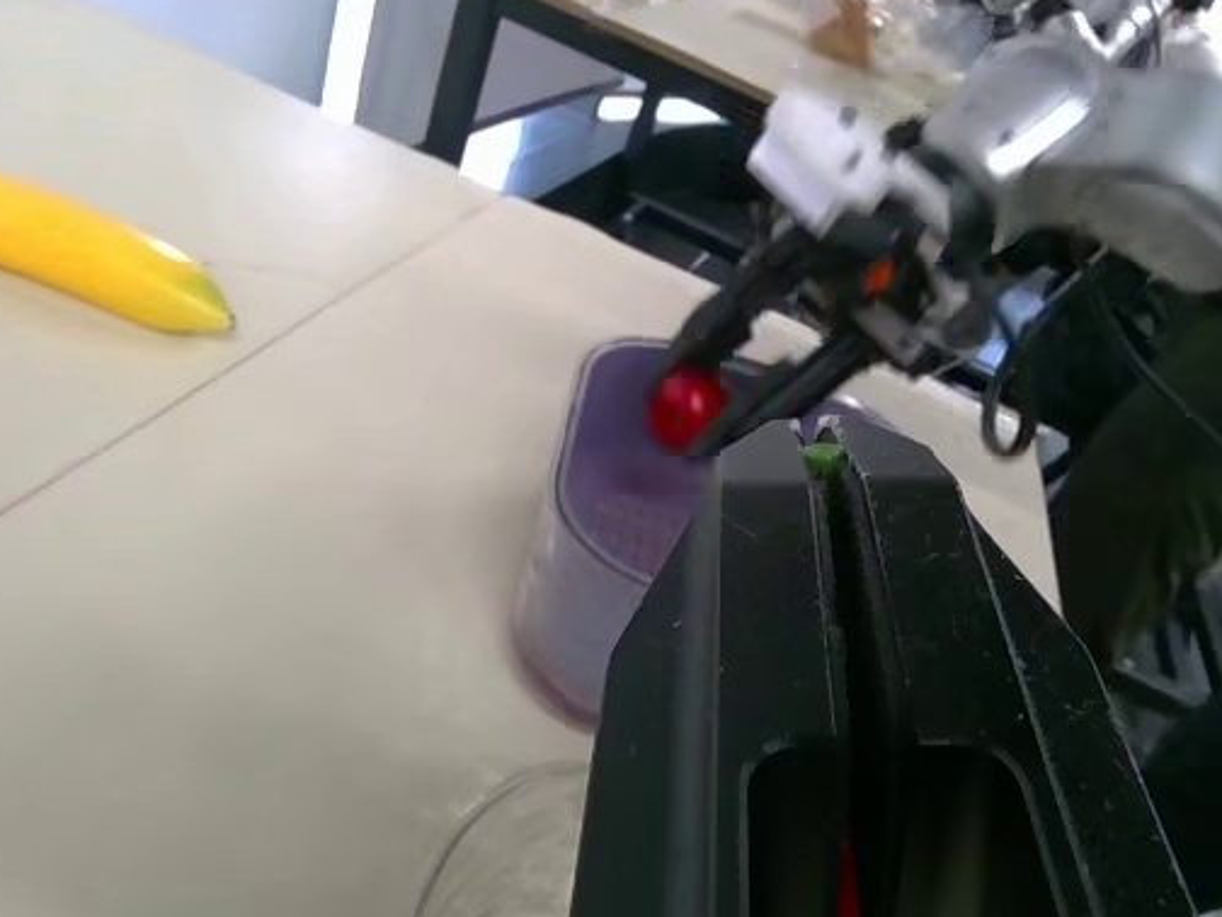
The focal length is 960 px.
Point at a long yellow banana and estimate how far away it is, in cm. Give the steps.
Location: (18, 226)
Opposite edges: (72, 292), (99, 214)
Span in the image = √((99 − 72)² + (292 − 214)²) = 83 px
True span ≈ 3.4 cm
Distance = focal length × true span / span in the image = 960 × 3.4 / 83 = 39.3 cm
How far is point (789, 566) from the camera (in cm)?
6.7
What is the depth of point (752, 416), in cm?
33.8
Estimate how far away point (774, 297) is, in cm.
31.9
